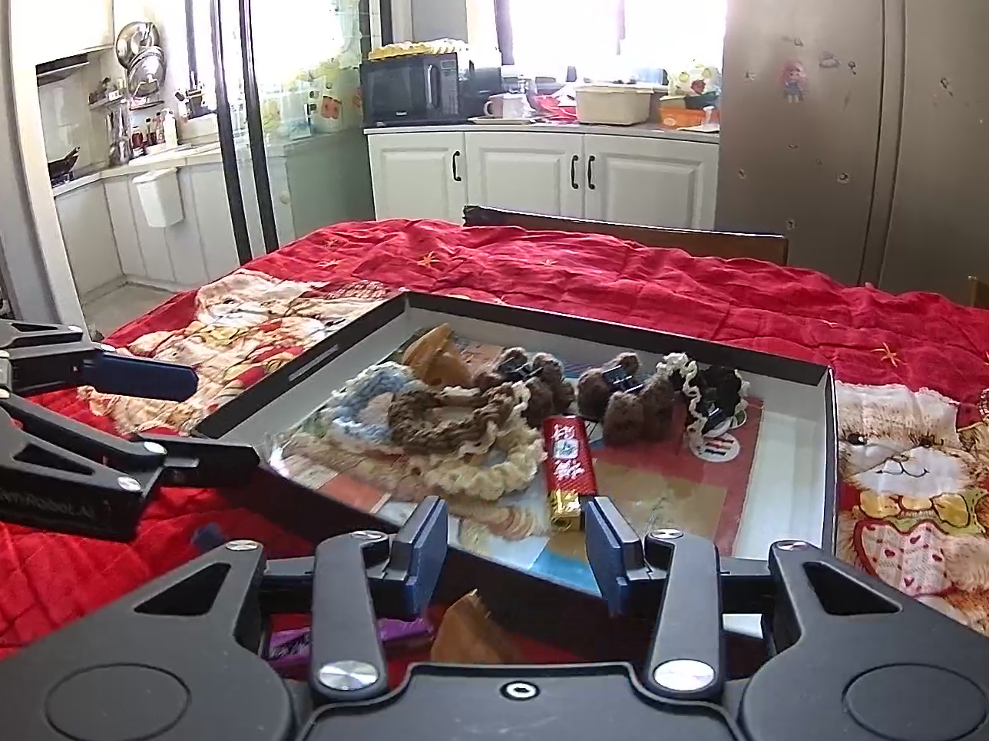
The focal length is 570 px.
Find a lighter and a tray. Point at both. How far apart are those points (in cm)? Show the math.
Lighter: pixel (567, 469), depth ≈ 28.8 cm
Tray: pixel (827, 452), depth ≈ 26.8 cm
Offset across the image ≈ 13.8 cm
Depth offset = 28.8 − 26.8 = 2.0 cm
Straight-line distance = √(offset across the image² + depth offset²) = √(13.8² + 2.0²) = 13.9 cm
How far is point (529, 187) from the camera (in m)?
1.912
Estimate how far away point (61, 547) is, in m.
0.246
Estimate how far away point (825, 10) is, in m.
0.978
